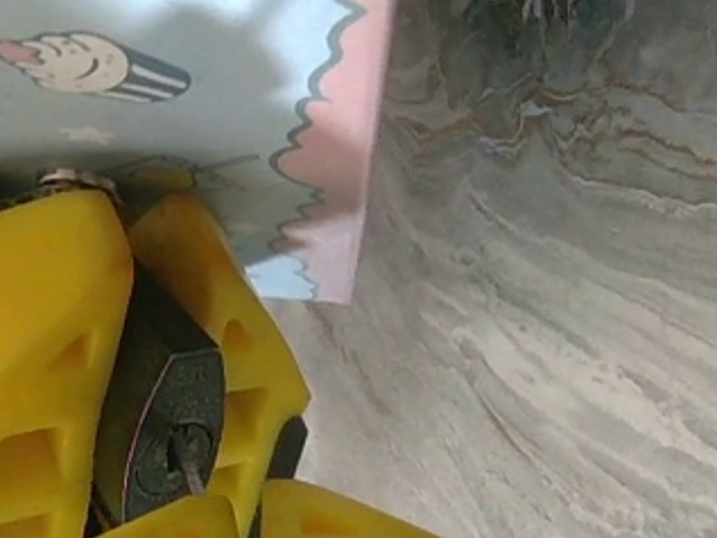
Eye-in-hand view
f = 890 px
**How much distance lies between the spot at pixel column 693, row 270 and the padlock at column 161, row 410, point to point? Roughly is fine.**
0.09 m

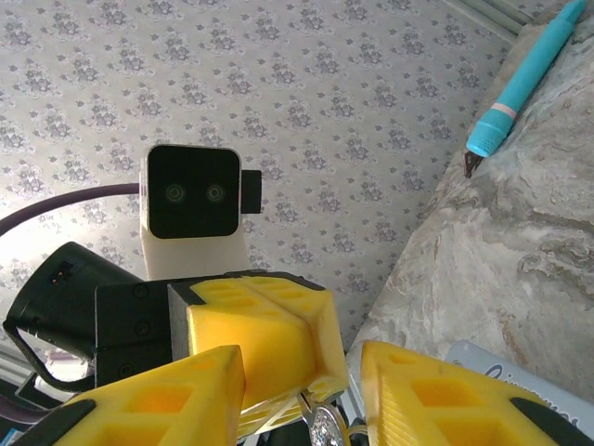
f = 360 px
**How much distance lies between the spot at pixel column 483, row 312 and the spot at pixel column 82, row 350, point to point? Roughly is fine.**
0.38 m

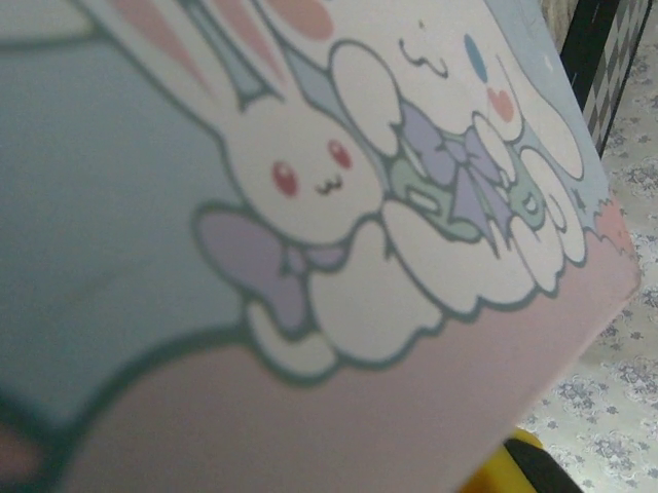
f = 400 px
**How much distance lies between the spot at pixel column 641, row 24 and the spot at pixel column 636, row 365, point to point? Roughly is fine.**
0.47 m

